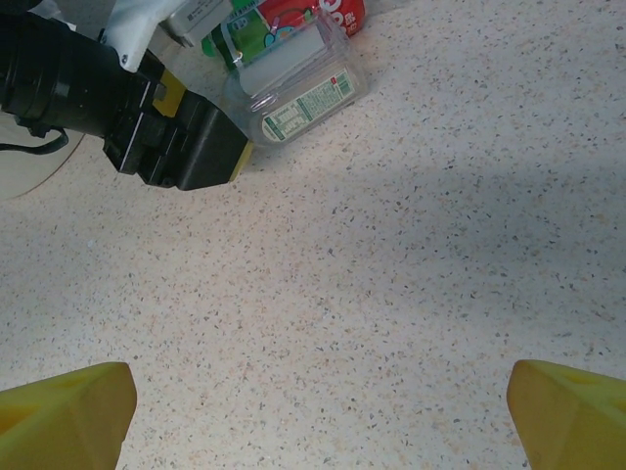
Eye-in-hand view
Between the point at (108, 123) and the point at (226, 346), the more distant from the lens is the point at (226, 346).
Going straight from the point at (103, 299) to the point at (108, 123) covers 182 mm.
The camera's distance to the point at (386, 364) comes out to 236 mm.
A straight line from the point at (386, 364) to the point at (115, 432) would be 178 mm long.
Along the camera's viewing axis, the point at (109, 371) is 84 mm out.
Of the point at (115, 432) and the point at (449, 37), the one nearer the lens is the point at (115, 432).
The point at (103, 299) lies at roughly 343 mm from the camera.
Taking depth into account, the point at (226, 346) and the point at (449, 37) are 296 mm apart.
